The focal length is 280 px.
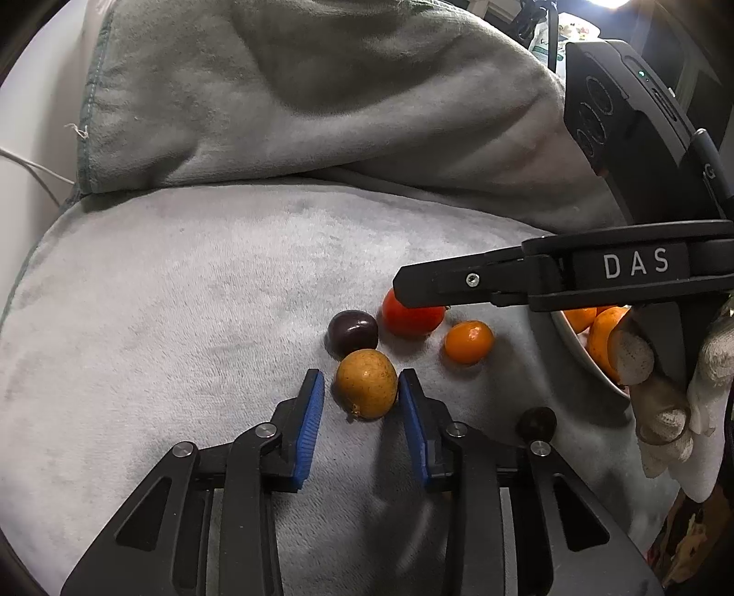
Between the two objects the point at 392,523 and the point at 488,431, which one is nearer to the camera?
the point at 392,523

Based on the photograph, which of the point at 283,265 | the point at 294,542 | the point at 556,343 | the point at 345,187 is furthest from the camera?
the point at 345,187

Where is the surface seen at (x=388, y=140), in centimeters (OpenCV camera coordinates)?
(2.1, -13.1, 19.8)

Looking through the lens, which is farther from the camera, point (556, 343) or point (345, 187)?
point (345, 187)

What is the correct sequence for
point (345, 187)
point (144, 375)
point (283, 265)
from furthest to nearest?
point (345, 187) > point (283, 265) > point (144, 375)

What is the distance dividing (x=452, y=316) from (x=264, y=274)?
11.7 centimetres

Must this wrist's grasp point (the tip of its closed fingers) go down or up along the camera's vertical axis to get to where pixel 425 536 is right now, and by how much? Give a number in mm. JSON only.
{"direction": "down", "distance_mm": 63}

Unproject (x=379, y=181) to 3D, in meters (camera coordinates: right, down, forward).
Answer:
(0.017, -0.118, 0.253)

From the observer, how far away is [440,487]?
0.064 meters

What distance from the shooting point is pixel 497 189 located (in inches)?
10.59

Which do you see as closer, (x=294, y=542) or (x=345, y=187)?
(x=294, y=542)

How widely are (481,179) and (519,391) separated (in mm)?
213

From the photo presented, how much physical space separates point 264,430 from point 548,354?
7.76 inches

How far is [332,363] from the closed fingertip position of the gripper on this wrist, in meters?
0.015

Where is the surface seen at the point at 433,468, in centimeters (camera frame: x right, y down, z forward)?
(1.9, 4.4, 6.5)

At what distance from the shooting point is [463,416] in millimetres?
131

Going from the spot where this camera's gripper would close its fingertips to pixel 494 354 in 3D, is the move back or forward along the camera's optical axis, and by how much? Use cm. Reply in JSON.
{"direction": "forward", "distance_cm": 3.2}

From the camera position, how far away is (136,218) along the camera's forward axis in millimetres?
149

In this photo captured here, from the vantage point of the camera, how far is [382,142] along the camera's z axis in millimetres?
198

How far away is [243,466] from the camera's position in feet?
0.202

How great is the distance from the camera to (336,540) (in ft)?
0.264

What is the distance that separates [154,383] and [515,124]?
1.114ft

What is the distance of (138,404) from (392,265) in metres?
0.168

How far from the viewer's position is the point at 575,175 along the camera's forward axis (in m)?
0.256

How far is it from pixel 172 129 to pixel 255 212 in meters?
0.103

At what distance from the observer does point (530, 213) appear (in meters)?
0.309

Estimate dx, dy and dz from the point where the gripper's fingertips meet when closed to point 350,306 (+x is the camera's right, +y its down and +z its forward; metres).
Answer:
(-0.006, -0.034, 0.025)
